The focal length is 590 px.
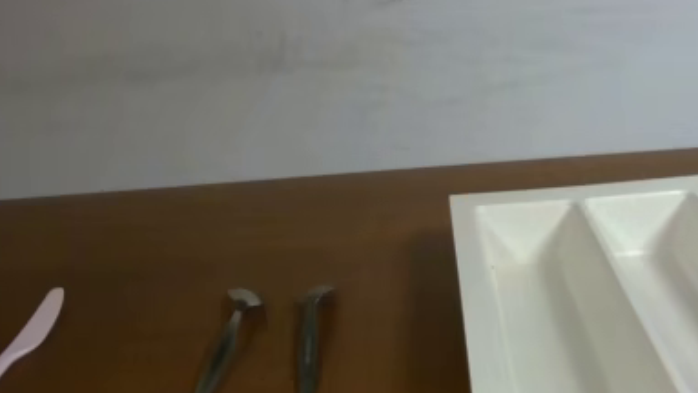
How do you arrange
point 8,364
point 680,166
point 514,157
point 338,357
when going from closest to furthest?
point 338,357
point 8,364
point 680,166
point 514,157

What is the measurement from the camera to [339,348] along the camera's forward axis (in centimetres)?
37.5

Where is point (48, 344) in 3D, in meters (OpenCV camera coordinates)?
(-0.208, 0.104, 0.426)

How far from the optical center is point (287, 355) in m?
0.375

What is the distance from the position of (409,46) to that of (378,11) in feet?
0.141

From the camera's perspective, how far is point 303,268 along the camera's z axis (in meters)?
0.471

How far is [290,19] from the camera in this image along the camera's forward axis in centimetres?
58.4

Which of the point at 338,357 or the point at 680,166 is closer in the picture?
the point at 338,357

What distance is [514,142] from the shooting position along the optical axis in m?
0.606

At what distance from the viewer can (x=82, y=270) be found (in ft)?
1.708

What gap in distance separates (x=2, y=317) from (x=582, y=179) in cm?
50.4

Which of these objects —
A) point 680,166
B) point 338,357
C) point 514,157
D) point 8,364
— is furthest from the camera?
point 514,157

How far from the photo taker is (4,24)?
2.041 feet

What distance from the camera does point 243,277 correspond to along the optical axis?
47.0cm

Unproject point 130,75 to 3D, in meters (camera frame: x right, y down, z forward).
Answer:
(-0.215, -0.119, 0.624)

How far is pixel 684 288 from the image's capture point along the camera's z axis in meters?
0.379

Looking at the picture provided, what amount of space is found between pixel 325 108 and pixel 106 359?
32.0 cm

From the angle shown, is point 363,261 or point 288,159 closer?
point 363,261

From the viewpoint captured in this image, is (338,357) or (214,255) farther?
(214,255)

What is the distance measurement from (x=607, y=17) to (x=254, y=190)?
38.6 centimetres

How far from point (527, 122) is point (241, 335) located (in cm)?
36.1

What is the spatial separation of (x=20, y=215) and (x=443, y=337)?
0.494 m

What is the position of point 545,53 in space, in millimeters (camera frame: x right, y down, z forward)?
(191, -138, 566)
